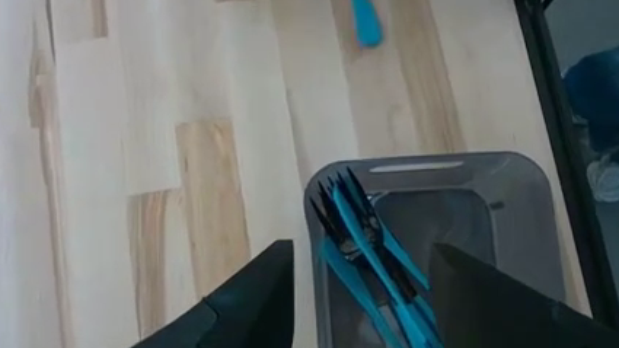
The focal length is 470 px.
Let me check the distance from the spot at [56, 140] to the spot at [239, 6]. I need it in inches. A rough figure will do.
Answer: ~7 in
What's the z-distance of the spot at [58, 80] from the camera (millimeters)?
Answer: It's 368 mm away.
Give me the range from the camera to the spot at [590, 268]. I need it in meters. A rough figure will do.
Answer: Roughly 0.33 m.
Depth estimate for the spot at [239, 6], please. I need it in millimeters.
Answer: About 373 mm.
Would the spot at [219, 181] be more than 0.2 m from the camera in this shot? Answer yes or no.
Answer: yes
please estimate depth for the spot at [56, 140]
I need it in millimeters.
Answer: Its depth is about 361 mm.
